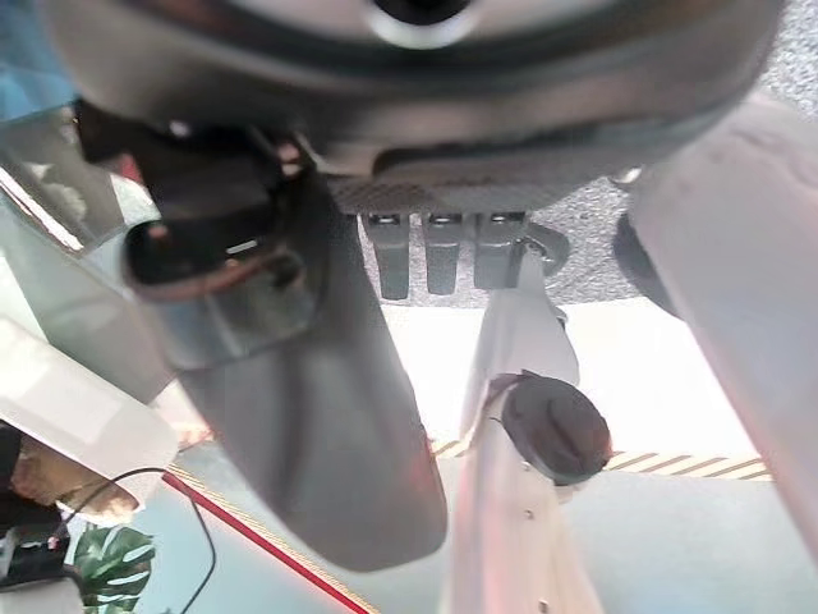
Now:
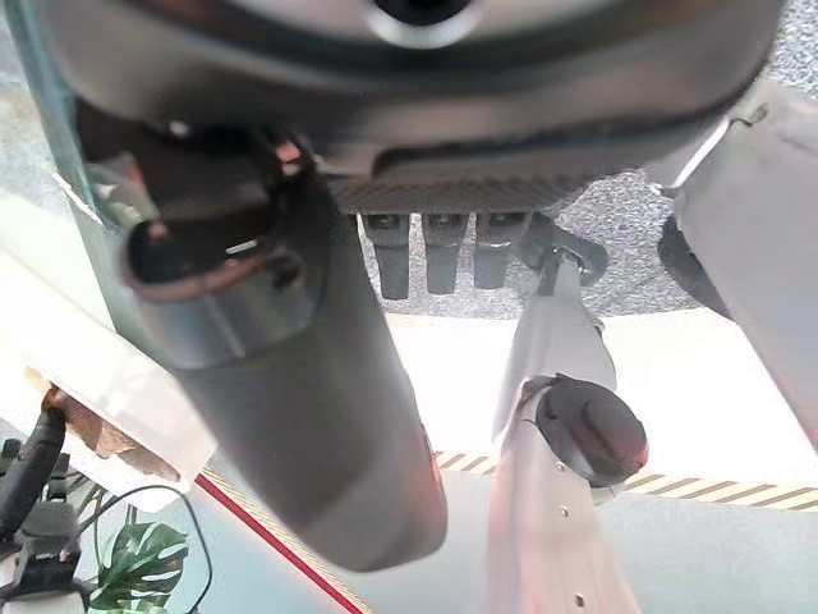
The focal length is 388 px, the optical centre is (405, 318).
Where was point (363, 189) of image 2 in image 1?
on the gripper
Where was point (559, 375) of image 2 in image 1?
[524, 372]
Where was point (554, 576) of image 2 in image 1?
[518, 583]
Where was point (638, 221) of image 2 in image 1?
[599, 210]
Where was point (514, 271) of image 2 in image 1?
hidden
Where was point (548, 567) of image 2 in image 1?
[513, 574]
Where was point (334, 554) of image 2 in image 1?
on the gripper
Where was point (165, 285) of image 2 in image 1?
on the gripper
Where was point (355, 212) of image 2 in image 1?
on the gripper
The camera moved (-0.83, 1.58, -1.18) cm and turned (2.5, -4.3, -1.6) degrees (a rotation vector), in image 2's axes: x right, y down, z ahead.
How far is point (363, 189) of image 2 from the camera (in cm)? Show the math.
Same point in image 1: it moves with the camera, so can't triangulate
Depth by eye: about 6.8 cm
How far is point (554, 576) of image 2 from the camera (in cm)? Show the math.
Same point in image 1: (518, 583)
Lens distortion: small
Corrected for the turn = (518, 583) rotated by (-2.5, 4.3, 1.6) degrees = (546, 619)
Disparity in y = 619 - 576 = 43 px
Pixels from centre = 619 - 318 = 301 px
Depth = (focal length * move down - pixels from centre * move ahead) / disparity = (388 * 1.58 - 301 * (-1.18)) / 43 = (613.04 - (-355.18)) / 43 = 968.22 / 43 = 22.5 cm
